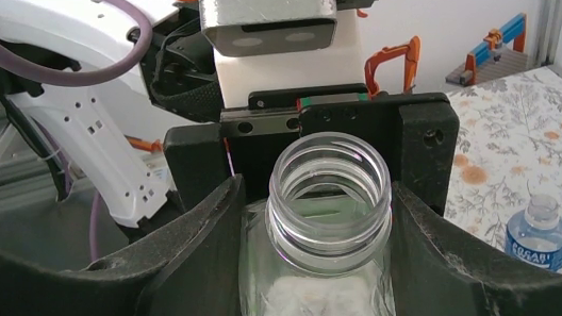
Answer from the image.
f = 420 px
1. Would you say the Pocari Sweat bottle is less than 26 centimetres from the gripper's fingertips?
no
